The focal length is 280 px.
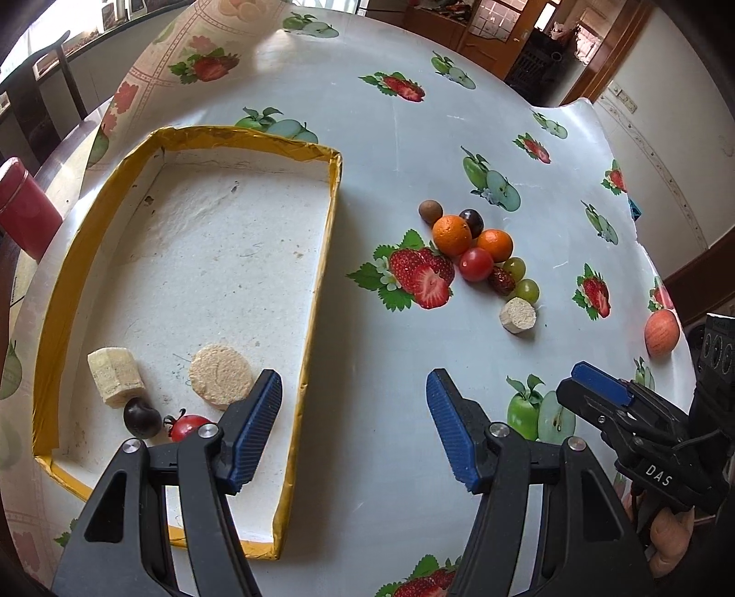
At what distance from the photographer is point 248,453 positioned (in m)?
0.073

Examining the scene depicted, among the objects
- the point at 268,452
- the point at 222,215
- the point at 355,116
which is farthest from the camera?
the point at 355,116

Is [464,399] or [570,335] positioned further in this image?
[570,335]

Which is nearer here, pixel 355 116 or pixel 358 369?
pixel 358 369

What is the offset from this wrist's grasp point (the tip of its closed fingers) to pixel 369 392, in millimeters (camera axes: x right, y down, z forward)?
(11, 27, 55)

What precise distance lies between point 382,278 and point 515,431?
165mm

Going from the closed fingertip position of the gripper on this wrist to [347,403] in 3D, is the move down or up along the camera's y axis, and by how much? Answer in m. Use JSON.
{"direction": "down", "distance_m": 0.033}

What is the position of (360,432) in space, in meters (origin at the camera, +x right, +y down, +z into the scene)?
(0.005, 0.087, 0.173)

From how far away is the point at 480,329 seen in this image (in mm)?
221

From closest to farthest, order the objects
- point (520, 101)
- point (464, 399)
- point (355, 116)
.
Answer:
point (464, 399) < point (355, 116) < point (520, 101)

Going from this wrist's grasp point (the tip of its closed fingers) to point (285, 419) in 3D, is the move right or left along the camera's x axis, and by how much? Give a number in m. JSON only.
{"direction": "left", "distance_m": 0.042}

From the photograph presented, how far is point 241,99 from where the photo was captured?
0.243 meters

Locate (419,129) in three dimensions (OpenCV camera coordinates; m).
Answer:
(0.077, -0.200, 0.280)

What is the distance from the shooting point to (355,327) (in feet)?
0.663

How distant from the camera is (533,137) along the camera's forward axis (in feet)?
1.220

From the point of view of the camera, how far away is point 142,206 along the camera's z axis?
19.6 centimetres

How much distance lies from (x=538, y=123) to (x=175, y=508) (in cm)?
76.3

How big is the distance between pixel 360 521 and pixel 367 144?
1.075 feet

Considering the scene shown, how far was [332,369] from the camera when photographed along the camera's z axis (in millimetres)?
187

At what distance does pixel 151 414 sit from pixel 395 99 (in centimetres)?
39.6

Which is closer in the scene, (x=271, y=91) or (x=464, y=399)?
(x=464, y=399)

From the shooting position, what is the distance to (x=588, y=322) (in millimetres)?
244

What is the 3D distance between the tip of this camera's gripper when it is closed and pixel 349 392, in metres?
0.059

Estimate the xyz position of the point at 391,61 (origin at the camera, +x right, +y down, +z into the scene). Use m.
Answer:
(0.057, -0.361, 0.309)

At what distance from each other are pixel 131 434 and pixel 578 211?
590mm

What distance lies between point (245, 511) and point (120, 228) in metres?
0.243

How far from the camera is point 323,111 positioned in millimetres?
257
